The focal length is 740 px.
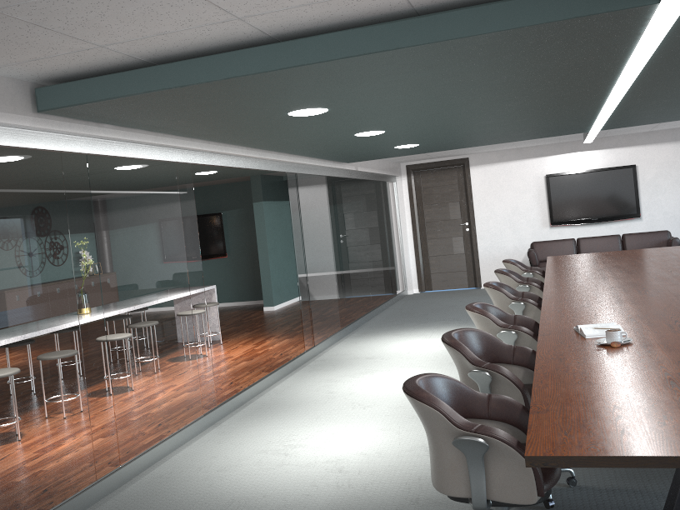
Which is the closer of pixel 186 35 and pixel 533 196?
pixel 186 35

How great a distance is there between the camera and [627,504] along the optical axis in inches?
130

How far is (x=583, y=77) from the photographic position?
14.1 feet

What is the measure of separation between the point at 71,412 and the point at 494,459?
7.69ft

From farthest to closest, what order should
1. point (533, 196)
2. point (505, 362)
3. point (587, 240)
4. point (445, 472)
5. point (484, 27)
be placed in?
point (533, 196)
point (587, 240)
point (505, 362)
point (484, 27)
point (445, 472)

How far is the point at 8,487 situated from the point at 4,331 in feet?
2.32

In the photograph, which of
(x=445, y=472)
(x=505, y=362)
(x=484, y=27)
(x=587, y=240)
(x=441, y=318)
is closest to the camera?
(x=445, y=472)

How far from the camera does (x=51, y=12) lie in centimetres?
254

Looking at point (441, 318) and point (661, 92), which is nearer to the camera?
point (661, 92)

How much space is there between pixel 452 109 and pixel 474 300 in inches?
237

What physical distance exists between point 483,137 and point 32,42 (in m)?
5.37

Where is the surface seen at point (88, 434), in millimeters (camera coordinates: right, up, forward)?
(-1341, -958, 3926)

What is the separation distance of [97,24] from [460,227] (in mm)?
9919

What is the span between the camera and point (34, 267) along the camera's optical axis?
3611 mm

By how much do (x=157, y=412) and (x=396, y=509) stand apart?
1815mm

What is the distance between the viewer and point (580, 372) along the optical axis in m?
2.78

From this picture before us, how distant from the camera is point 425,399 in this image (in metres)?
2.49

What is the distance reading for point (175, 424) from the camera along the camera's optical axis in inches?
189

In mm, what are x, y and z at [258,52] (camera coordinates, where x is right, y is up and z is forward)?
(-355, 887, 3196)

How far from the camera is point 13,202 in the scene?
3.50 m

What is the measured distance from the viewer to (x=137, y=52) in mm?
3220

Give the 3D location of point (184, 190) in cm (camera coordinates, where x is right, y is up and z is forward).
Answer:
(-110, 46, 520)
